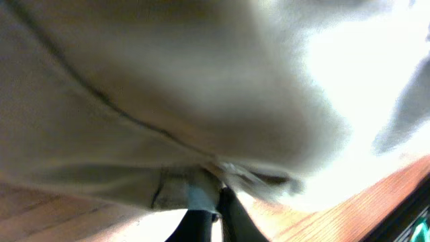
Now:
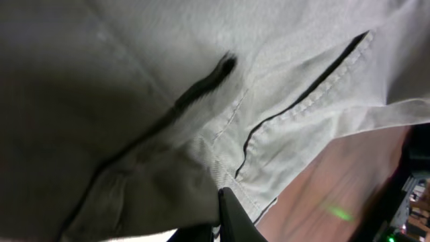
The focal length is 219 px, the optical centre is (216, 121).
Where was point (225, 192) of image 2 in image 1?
on the gripper
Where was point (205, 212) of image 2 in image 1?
on the gripper
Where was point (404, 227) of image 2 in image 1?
out of view
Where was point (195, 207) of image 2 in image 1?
on the gripper
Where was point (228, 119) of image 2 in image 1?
out of view
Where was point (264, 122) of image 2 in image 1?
out of view
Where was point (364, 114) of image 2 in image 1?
out of view
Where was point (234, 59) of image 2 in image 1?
out of view
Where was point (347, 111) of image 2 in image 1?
out of view
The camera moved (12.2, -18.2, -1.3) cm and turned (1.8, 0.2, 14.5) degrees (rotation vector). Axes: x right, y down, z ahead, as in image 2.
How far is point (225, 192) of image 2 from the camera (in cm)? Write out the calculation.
In image 1: it moves with the camera, so can't triangulate
Depth by eye ≈ 8.6 cm
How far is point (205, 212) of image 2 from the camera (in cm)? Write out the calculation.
In image 1: it moves with the camera, so can't triangulate
Depth by eye ≈ 7.1 cm
